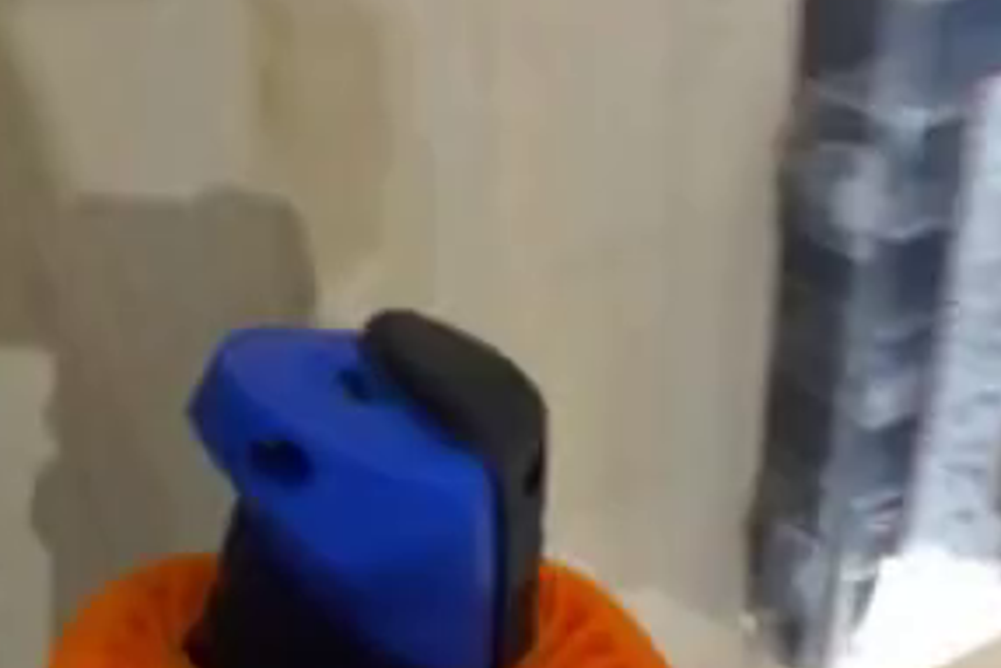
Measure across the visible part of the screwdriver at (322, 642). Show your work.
Actual size ≈ 4.6 cm
Edge pixels: (187, 640), (526, 645)
Size in the image = √((526 - 187)² + (645 - 640)²) = 339 px
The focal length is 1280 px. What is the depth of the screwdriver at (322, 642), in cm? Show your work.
Depth = focal length × actual size / size in the image = 1280 × 4.6 / 339 = 17.4 cm
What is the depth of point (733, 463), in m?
0.336
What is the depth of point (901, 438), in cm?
30.5
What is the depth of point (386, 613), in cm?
16.2
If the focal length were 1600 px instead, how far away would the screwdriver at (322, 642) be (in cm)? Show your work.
Depth = focal length × actual size / size in the image = 1600 × 4.6 / 339 = 21.7 cm
